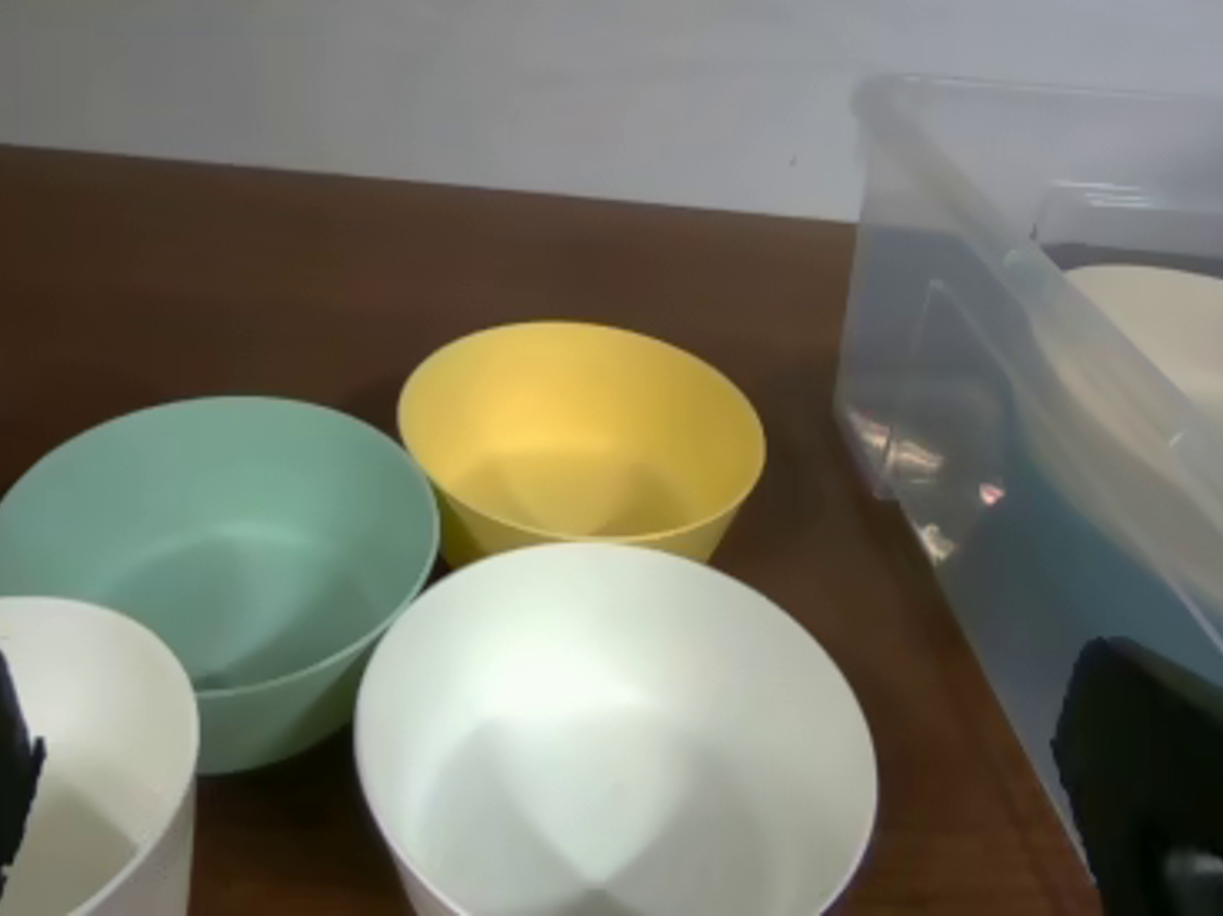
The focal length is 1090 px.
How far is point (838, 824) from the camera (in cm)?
23.8
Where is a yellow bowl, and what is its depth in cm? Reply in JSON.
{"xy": [578, 434], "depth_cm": 40.9}
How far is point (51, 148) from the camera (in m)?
0.62
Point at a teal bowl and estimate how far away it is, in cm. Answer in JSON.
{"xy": [231, 517], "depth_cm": 34.8}
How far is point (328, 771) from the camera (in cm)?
28.6
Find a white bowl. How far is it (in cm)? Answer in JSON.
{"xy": [614, 761], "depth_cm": 28.7}
